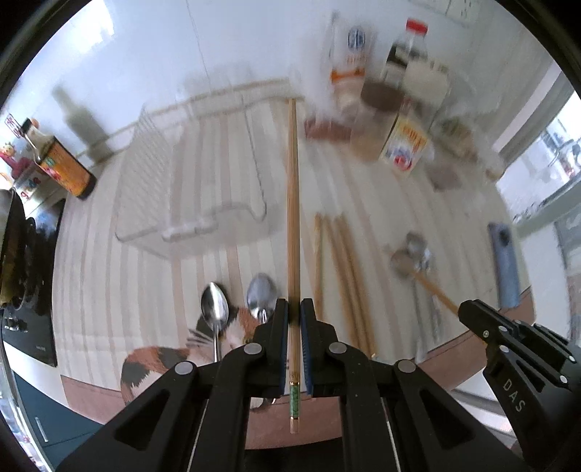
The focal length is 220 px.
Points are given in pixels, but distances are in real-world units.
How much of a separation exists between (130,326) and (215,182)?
249 millimetres

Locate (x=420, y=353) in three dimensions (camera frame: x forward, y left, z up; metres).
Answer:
(0.232, -0.167, -0.139)

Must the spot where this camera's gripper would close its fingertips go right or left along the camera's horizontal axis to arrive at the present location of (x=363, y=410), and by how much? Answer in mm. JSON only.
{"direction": "right", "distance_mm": 19}

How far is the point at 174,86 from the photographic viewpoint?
28.2 cm

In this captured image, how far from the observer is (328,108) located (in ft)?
0.930

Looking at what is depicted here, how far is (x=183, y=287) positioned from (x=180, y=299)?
16mm

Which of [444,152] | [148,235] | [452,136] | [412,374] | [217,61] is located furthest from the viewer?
[444,152]

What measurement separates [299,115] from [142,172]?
279mm

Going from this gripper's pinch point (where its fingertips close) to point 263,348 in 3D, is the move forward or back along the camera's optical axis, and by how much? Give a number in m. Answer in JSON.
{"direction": "back", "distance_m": 0.056}

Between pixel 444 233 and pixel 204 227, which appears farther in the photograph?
pixel 444 233

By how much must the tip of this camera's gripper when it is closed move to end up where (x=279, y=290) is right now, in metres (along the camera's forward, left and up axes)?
(0.131, 0.015, -0.018)

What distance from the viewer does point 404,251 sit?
274 millimetres

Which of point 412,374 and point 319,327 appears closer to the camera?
point 412,374

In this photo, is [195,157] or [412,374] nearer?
[412,374]

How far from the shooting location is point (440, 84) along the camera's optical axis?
0.569 ft

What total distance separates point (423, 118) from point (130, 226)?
1.289 ft

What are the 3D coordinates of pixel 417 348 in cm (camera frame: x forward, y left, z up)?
(23.4, -16.2, -13.2)

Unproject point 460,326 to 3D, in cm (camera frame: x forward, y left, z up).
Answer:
(23.9, -24.3, -11.5)

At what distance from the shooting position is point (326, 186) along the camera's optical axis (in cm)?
30.5

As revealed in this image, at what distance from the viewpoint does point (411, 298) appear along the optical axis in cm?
25.6

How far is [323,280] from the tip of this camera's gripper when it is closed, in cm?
14.0

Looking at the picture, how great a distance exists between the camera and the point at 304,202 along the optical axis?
11.70 inches

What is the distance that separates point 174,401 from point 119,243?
347 millimetres

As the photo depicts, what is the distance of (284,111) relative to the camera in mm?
354

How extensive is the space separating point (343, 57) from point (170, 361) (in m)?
0.490

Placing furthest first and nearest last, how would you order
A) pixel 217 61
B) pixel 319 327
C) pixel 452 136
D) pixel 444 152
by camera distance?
pixel 444 152, pixel 452 136, pixel 217 61, pixel 319 327

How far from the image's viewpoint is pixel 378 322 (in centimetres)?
24.8
